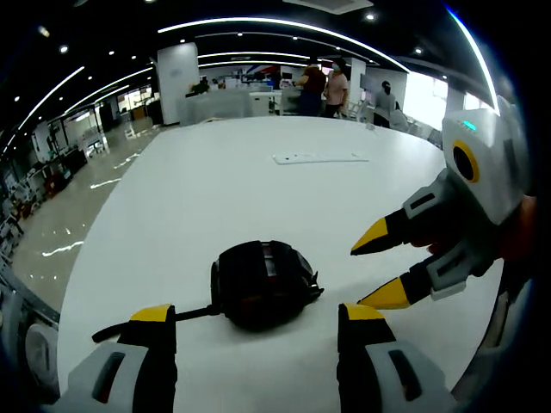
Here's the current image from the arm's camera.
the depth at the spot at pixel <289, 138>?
I'd say 0.585 meters.
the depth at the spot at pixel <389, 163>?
I'd say 0.481 meters.
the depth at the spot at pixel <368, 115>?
I'd say 2.802 meters.
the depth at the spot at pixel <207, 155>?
I'd say 0.472 meters.
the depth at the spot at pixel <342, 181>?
I'd say 0.372 meters.
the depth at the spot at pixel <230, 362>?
I'd say 0.133 meters.
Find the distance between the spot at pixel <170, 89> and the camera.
Close to 3.795 meters.
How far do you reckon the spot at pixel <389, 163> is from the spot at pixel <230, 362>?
They're about 0.647 meters apart.
